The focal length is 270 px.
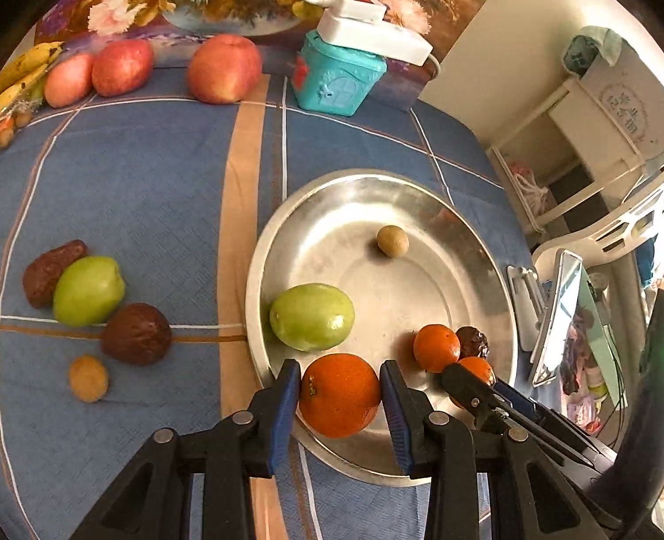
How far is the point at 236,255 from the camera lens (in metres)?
0.16

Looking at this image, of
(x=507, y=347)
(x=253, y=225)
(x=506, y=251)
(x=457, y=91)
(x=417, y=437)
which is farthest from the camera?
(x=457, y=91)

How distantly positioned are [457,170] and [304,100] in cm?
22.2

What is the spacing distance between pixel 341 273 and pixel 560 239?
36.5 cm

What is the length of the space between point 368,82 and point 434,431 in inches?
11.53

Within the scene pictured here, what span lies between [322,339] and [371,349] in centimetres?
5.5

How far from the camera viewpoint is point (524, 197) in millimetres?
407

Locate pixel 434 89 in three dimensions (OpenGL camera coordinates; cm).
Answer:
(17.6, 32.1, -37.3)

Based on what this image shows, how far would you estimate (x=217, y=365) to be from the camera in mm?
136

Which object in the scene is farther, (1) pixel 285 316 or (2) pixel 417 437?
(1) pixel 285 316

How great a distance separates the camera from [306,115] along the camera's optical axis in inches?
9.67

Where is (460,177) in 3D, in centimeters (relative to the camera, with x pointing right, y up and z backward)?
(17.2, 12.9, -32.3)

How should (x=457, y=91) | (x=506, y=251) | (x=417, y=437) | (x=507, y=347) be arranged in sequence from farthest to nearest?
(x=457, y=91) → (x=506, y=251) → (x=507, y=347) → (x=417, y=437)

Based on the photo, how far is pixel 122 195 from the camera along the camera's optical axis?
0.14m

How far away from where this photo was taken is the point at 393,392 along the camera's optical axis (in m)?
0.09

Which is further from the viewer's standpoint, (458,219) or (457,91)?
(457,91)

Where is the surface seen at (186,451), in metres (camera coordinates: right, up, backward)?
(-0.044, -0.053, -0.058)

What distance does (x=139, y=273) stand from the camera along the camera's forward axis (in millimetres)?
135

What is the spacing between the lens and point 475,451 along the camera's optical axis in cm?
5.4

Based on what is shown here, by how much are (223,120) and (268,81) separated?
0.356 ft

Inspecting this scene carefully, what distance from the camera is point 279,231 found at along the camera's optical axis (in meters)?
0.15

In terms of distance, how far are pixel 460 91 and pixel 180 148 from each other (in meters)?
0.46
